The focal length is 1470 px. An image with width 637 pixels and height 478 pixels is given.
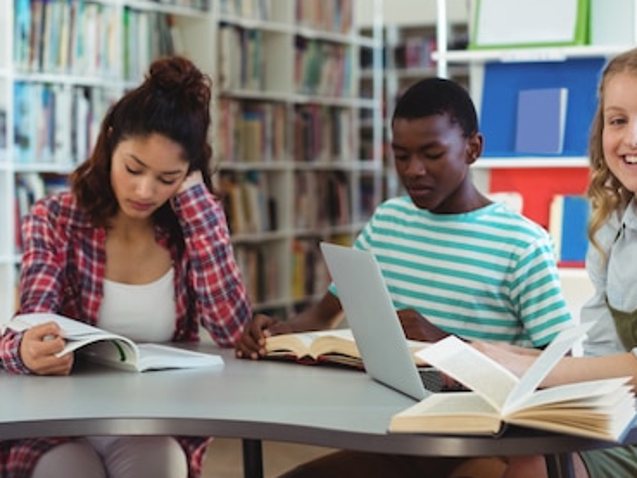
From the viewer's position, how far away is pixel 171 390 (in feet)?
7.13

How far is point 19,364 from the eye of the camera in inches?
93.8

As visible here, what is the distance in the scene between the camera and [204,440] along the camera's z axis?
8.50ft

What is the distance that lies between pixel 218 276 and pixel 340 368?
1.16ft

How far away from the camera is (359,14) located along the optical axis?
12279 mm

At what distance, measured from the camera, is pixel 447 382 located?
7.14 feet

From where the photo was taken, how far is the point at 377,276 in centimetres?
200

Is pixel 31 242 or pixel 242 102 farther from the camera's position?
pixel 242 102

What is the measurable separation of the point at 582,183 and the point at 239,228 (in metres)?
2.47

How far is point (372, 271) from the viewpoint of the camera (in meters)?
2.02

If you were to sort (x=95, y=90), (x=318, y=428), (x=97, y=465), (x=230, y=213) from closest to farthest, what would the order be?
(x=318, y=428) < (x=97, y=465) < (x=95, y=90) < (x=230, y=213)

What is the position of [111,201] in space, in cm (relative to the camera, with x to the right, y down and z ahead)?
(-38, -7, 268)

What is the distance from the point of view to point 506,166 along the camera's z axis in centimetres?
444

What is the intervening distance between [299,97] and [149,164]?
177 inches

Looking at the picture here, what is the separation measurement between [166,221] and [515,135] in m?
1.91

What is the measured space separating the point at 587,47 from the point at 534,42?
0.66 feet

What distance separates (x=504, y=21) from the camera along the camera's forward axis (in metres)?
4.41

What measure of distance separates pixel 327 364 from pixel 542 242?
1.52 feet

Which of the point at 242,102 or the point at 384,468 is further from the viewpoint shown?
the point at 242,102

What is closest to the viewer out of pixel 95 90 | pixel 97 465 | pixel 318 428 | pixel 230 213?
pixel 318 428

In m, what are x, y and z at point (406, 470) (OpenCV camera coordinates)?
(0.15, 0.39, 2.47)

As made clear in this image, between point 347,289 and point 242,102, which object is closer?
point 347,289

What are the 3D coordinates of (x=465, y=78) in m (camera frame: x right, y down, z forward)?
(1.01, -1.10, 10.10)
